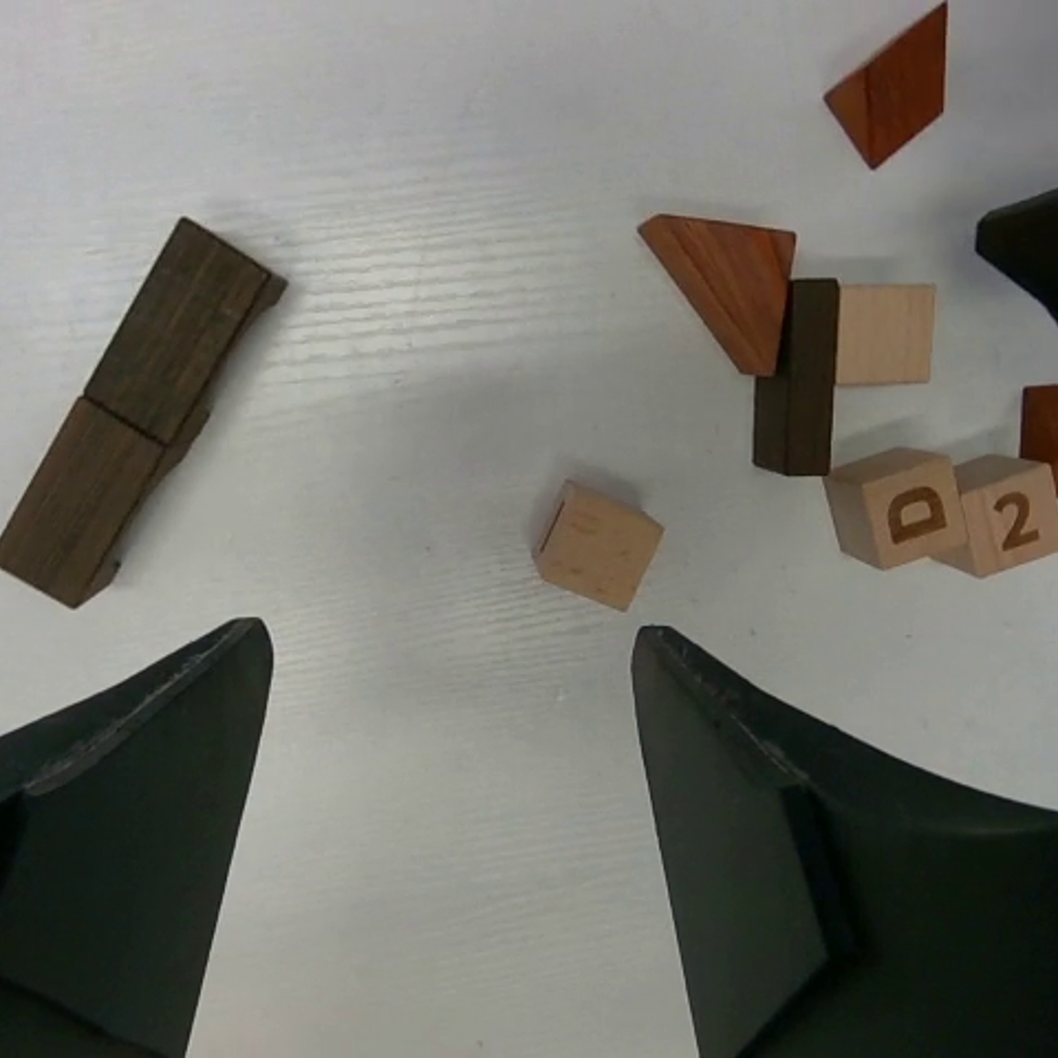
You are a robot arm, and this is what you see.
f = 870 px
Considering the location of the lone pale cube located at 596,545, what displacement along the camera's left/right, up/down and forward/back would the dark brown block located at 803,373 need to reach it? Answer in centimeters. left by 6.1 cm, then down by 5.2 cm, then forward by 0.6 cm
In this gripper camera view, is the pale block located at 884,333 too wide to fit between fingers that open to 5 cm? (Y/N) N
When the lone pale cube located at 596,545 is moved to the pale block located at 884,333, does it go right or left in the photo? right
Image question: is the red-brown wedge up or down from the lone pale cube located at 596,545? up
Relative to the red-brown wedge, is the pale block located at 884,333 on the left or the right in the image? right
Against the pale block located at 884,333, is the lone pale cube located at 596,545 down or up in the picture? down
